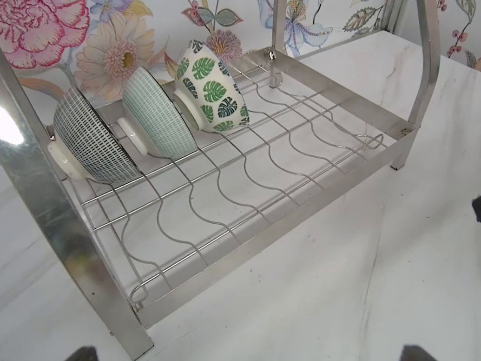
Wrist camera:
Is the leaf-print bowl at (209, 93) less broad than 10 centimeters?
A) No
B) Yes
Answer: B
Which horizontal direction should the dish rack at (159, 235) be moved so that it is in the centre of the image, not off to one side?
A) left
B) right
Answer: B
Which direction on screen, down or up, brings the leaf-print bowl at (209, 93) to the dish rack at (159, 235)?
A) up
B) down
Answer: B
